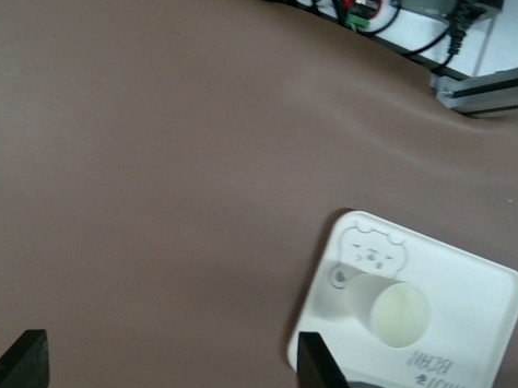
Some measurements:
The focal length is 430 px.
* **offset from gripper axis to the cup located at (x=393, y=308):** Right by 8.8 inches, down by 3.5 inches.
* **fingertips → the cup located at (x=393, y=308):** 14.8 inches.
